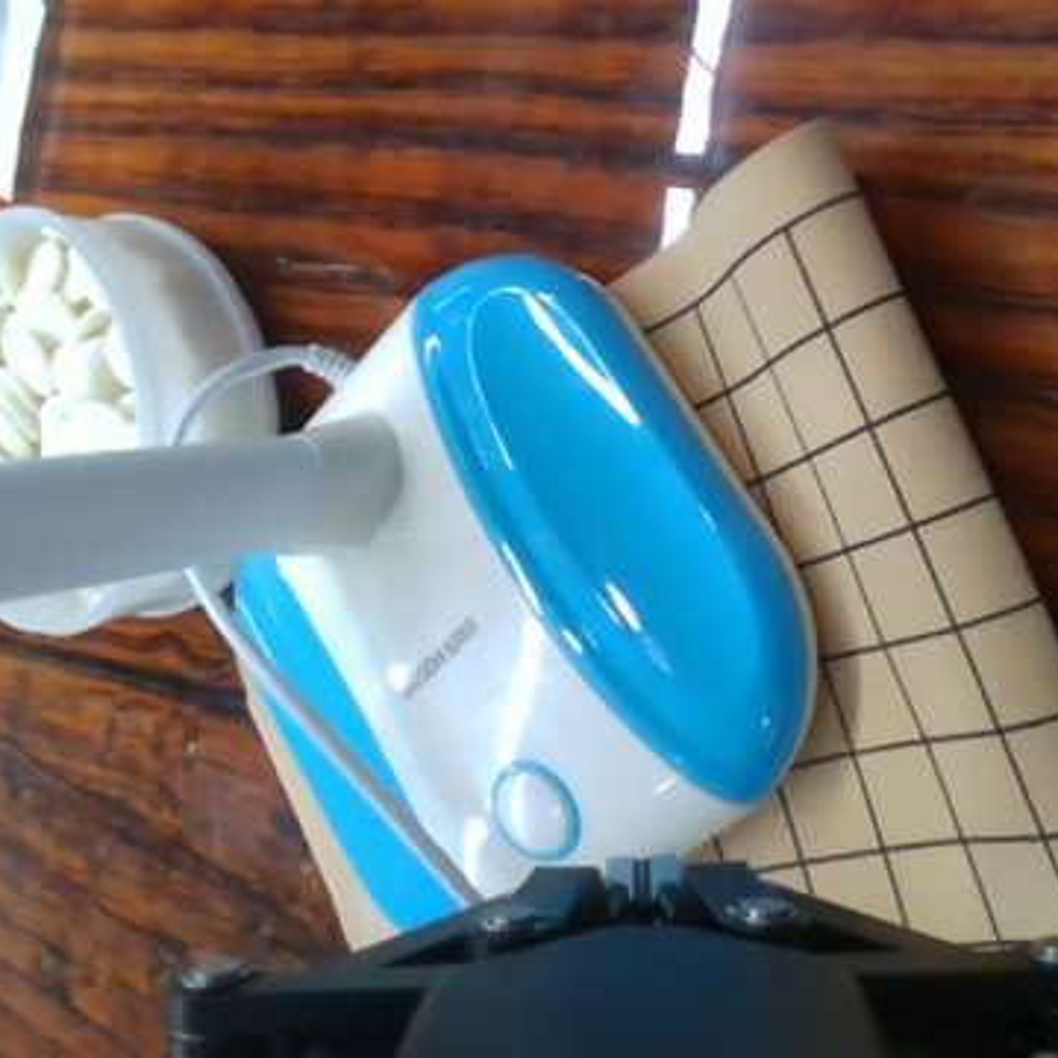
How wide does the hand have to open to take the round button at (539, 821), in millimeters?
26 mm
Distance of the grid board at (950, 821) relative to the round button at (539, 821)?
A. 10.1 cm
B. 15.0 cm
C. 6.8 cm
A
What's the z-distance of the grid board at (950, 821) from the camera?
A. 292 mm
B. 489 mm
A
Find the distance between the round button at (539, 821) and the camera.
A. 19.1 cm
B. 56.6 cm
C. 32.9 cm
C
